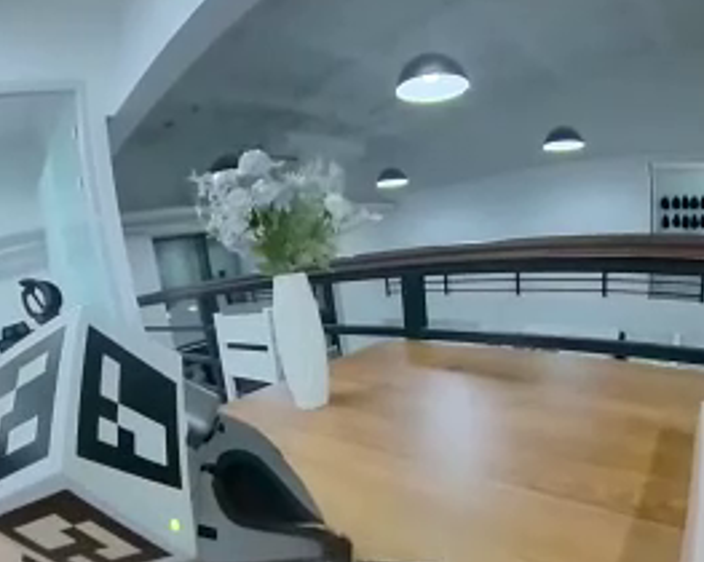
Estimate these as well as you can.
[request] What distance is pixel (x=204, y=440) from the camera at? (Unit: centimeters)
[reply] 17.6
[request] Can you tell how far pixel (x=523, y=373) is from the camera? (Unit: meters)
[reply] 0.653
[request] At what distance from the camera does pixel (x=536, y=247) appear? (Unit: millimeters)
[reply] 862
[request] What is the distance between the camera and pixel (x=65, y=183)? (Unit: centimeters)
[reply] 254.1
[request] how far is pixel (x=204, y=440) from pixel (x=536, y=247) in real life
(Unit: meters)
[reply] 0.848
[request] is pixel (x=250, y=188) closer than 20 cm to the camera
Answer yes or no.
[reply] No
